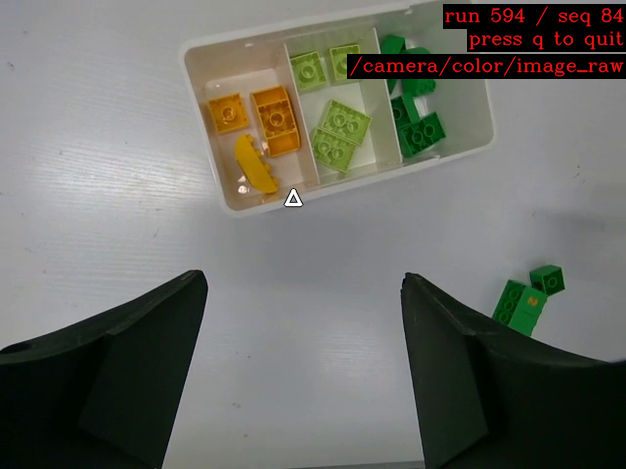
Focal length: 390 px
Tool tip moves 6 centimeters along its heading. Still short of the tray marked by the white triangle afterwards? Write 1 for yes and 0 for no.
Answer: 1
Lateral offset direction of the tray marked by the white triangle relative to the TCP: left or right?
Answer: Left
